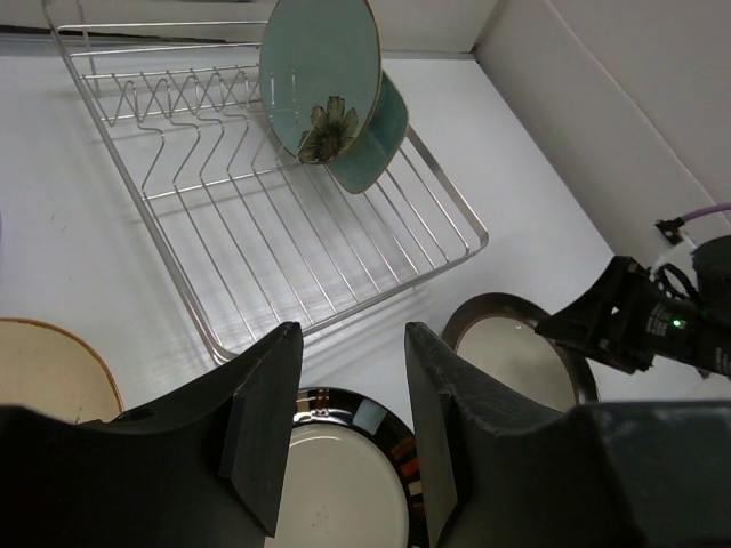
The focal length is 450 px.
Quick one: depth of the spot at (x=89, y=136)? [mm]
~474mm

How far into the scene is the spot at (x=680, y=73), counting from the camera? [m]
~0.649m

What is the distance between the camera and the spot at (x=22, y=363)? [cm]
~34.8cm

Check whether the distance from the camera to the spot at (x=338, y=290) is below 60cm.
yes

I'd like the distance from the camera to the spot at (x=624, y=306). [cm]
~41.5cm

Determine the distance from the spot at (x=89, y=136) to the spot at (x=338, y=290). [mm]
~314mm

